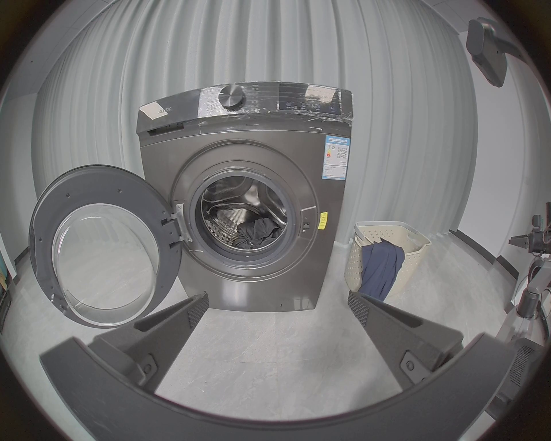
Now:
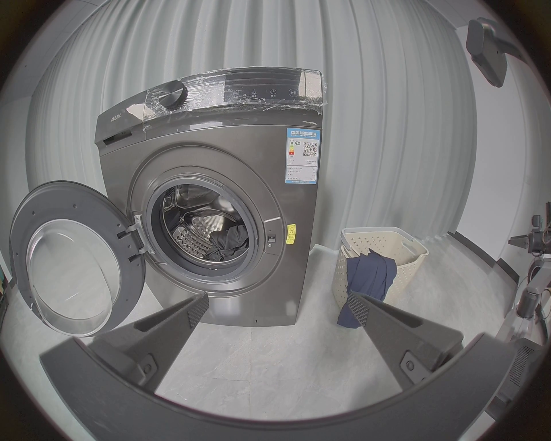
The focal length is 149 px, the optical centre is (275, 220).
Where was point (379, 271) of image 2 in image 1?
[390, 257]
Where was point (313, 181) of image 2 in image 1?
[343, 178]
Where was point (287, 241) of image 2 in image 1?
[319, 227]
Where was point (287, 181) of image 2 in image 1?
[323, 177]
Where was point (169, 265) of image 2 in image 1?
[206, 252]
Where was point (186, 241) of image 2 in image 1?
[216, 232]
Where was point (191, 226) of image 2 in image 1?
[216, 220]
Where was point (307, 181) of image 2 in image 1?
[338, 177]
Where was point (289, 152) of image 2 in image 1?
[327, 154]
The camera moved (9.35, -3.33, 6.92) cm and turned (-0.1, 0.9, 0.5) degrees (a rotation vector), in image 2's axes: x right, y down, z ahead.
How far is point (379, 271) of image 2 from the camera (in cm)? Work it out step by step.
In image 1: (390, 257)
Lens distortion: too large to triangulate
Estimated depth ~ 40.9 cm
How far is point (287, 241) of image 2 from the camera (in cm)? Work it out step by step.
In image 1: (319, 227)
Lens distortion: small
Corrected for the turn = (319, 227) rotated by (0.1, -0.9, -0.5) degrees = (317, 226)
Shift in x = 317 - 287 = 30 px
Pixels from centre = 317 - 275 = 42 px
Depth = (focal length * move right - pixels from centre * move ahead) / shift = (149 * 9.35 - 42 * 6.92) / 30 = (1393.15 - 290.64) / 30 = 1102.51 / 30 = 36.8 cm
